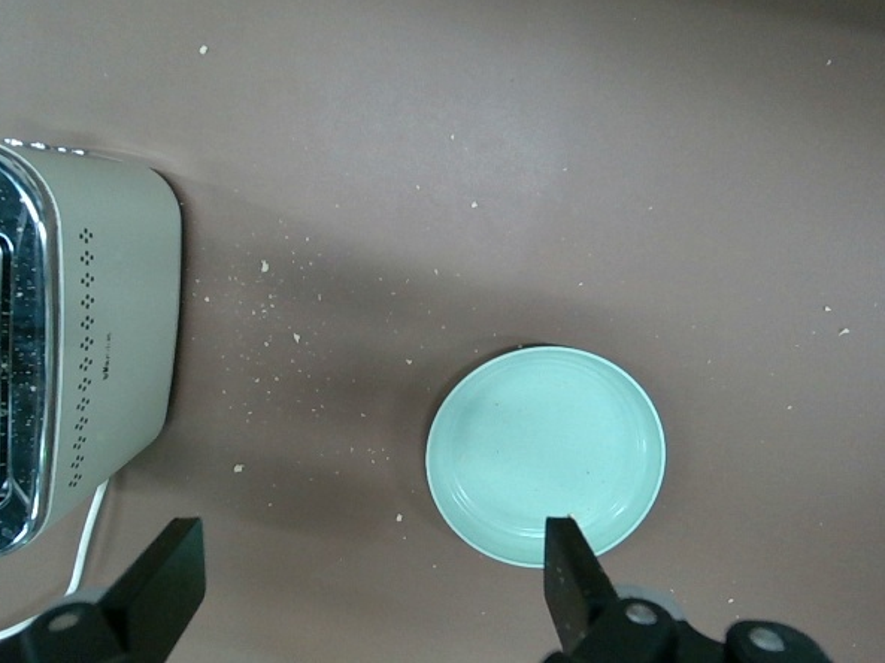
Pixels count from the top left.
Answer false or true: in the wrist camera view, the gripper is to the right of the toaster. True.
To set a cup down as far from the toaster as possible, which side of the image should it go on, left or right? Right.
